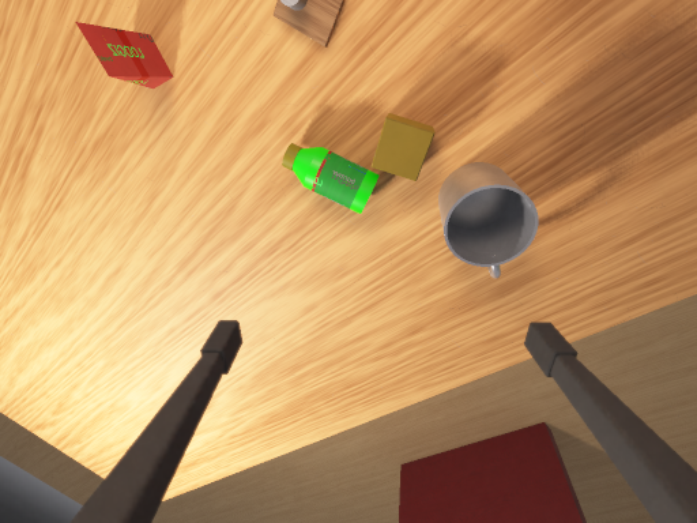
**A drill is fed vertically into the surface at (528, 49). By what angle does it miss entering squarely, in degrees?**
~0 deg

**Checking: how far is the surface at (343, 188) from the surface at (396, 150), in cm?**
~7 cm

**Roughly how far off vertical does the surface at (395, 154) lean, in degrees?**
~90 deg

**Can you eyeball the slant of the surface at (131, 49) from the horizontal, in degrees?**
~90 deg

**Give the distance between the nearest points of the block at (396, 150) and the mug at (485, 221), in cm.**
~4 cm

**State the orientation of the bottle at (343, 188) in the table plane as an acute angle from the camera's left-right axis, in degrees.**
~24 deg

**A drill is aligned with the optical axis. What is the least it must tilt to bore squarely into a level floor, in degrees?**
~31 deg

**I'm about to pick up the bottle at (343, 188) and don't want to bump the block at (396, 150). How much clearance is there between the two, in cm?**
~1 cm

